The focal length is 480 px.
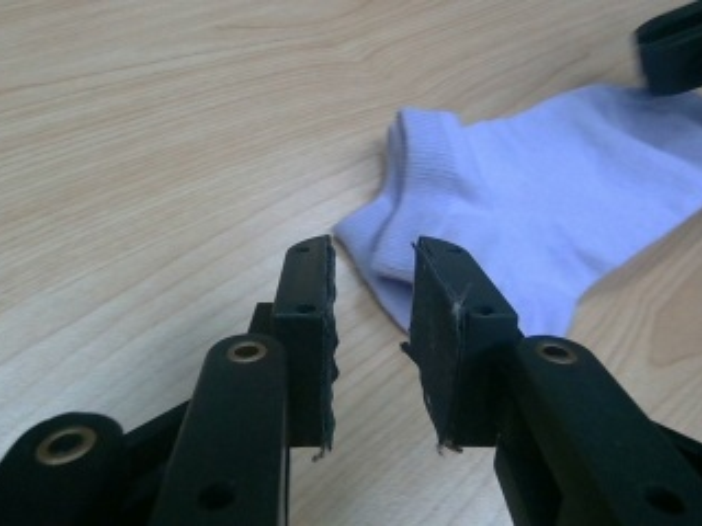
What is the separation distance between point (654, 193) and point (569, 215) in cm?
4.9

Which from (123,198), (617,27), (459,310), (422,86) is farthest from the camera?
(617,27)

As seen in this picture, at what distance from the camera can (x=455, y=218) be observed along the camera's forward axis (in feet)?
0.575

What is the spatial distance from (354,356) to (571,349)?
0.084 metres

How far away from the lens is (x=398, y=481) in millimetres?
131

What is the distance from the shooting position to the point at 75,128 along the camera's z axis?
16.9cm

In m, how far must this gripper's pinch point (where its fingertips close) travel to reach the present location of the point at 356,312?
0.044

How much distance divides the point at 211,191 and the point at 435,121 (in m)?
0.089

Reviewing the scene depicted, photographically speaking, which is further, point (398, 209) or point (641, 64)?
point (641, 64)

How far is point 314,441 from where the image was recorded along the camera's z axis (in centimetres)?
7.8

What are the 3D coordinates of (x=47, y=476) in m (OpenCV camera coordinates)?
(-0.034, 0.024, 0.051)

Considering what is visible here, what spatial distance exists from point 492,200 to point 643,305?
0.230 feet

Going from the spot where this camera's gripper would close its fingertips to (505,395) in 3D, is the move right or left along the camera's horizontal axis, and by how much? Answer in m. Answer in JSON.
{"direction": "right", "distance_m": 0.019}

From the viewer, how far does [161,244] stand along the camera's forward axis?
15.2cm

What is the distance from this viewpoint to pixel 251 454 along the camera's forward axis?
53 mm

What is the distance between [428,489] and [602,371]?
0.081m

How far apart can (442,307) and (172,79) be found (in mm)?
166

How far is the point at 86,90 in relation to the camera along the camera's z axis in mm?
179

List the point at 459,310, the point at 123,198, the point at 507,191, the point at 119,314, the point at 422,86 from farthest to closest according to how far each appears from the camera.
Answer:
the point at 422,86
the point at 507,191
the point at 123,198
the point at 119,314
the point at 459,310

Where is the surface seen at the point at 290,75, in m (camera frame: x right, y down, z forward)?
(-0.027, -0.084, 0.212)

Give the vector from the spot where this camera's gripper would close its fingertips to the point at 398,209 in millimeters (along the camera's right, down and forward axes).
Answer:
(12, -26, 58)

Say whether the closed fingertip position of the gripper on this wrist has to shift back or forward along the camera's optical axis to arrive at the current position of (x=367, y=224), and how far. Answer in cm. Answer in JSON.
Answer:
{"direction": "forward", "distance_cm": 5.4}

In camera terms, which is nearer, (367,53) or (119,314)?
(119,314)

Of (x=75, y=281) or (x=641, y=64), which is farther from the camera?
(x=641, y=64)

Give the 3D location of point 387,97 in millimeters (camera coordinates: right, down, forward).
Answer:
(16, -76, 219)

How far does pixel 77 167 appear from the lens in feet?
0.524

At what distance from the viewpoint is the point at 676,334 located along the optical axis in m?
0.183
